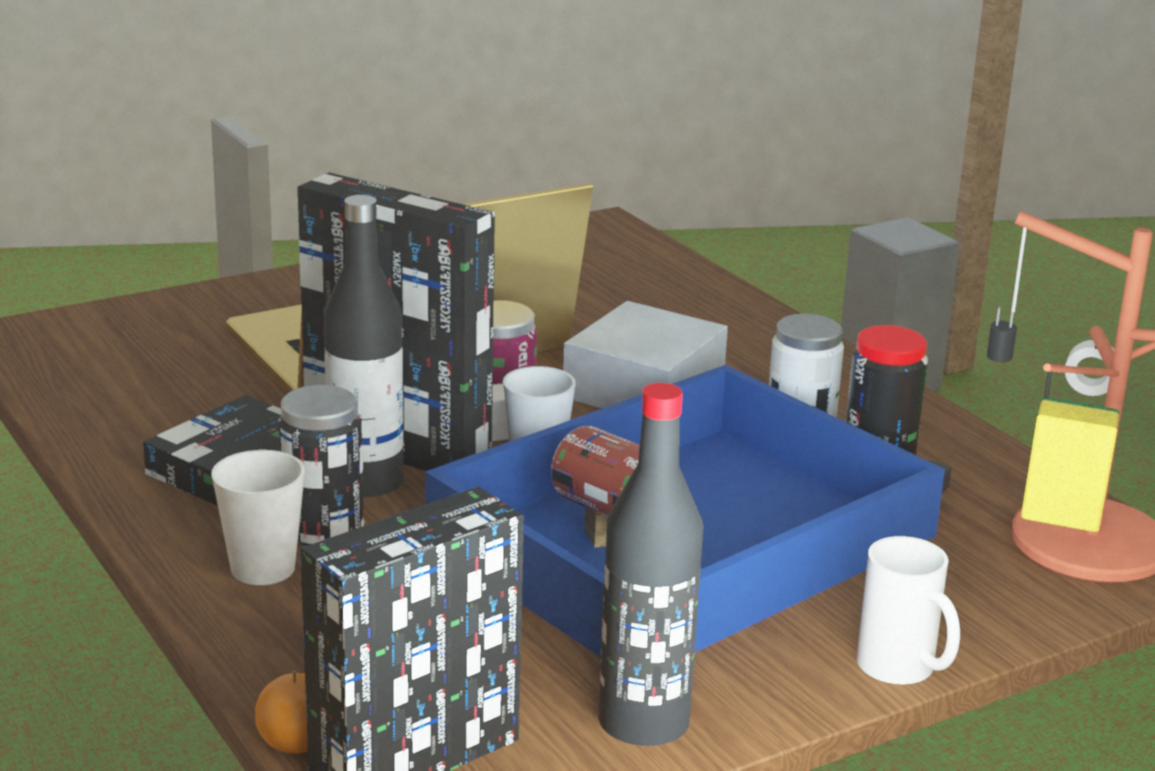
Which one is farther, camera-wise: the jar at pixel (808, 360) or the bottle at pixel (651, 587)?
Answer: jar
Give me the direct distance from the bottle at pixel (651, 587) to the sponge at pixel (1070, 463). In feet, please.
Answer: 1.3
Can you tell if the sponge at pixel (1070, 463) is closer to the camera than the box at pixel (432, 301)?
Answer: Yes.
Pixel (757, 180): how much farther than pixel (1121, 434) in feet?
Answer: 3.0
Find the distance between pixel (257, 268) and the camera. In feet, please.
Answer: 10.2
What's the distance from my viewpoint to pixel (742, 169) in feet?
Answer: 14.9
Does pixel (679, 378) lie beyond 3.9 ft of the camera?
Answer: Yes.
